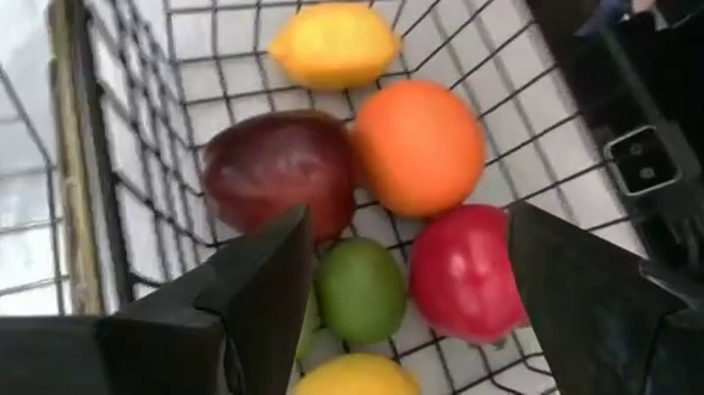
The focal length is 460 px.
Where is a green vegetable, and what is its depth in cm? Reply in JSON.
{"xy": [361, 291], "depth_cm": 21.5}
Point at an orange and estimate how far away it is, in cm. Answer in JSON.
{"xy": [417, 132], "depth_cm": 22.7}
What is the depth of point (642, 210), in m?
0.336
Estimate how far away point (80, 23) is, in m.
0.116
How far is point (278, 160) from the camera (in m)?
0.206
